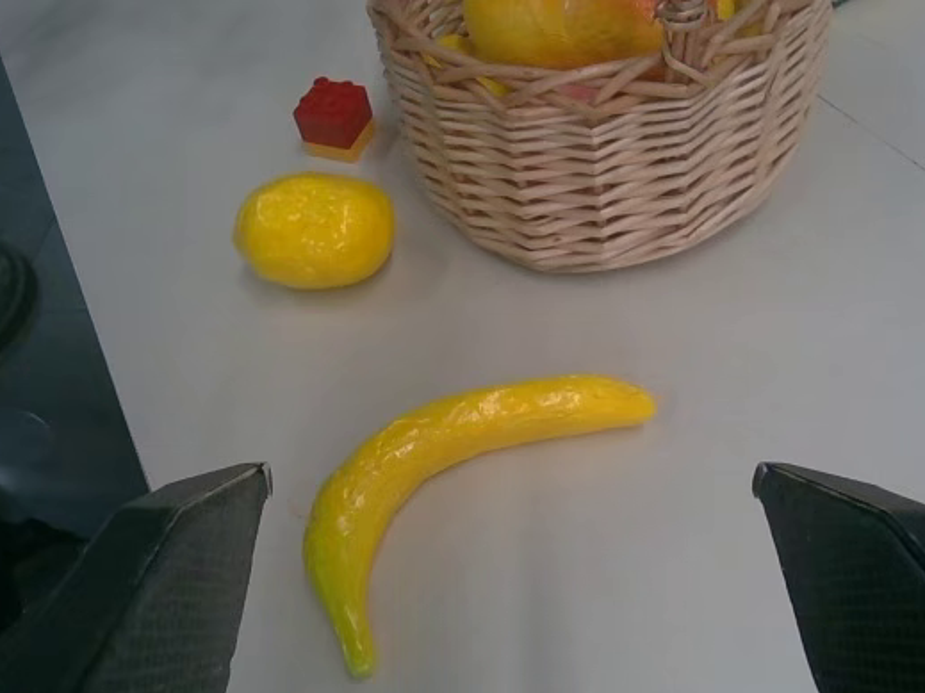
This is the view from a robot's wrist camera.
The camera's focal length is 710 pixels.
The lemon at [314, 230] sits 0.309 metres from the camera.
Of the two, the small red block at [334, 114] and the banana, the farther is the small red block.
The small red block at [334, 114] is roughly 0.040 metres across.
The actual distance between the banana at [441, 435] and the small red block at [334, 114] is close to 0.218 metres.
